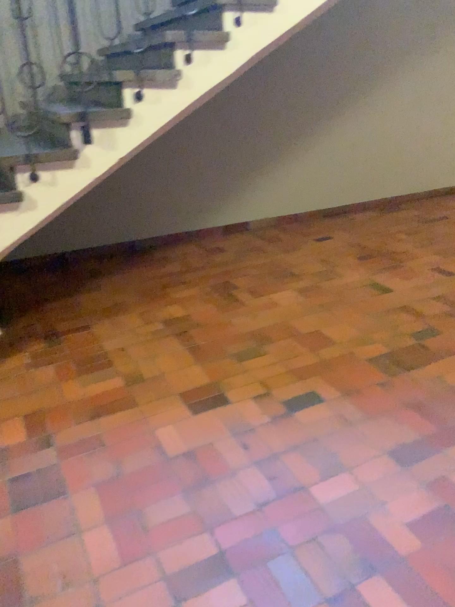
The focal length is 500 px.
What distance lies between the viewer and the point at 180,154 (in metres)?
4.55

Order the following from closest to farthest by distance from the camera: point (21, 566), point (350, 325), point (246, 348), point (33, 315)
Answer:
point (21, 566) < point (246, 348) < point (350, 325) < point (33, 315)

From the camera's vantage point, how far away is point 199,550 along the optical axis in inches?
66.3

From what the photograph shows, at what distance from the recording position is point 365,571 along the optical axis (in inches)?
62.6

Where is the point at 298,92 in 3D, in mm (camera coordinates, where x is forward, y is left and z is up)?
(4723, -677, 1919)

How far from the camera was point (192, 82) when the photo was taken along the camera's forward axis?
2654 mm

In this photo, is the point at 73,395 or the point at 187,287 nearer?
the point at 73,395

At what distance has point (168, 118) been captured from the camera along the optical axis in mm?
2660

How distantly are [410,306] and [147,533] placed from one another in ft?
7.58

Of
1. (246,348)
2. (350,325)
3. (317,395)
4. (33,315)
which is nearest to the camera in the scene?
(317,395)

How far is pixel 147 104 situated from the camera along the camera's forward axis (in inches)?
102

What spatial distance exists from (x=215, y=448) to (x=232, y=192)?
10.5ft

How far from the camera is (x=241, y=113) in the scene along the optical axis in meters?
4.64

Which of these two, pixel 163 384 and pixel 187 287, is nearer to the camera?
pixel 163 384

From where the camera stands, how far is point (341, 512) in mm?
1814

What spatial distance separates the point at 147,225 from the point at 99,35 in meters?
1.61

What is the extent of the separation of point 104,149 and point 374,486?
1998 mm

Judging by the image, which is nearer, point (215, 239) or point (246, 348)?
point (246, 348)

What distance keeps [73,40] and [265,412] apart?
10.2ft

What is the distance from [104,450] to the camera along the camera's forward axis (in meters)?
2.15

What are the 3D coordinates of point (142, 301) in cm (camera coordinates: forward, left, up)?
(356, 60, -3)

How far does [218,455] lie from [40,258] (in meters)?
2.89

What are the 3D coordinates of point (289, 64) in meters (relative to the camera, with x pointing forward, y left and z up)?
(4.53, -0.56, 2.10)
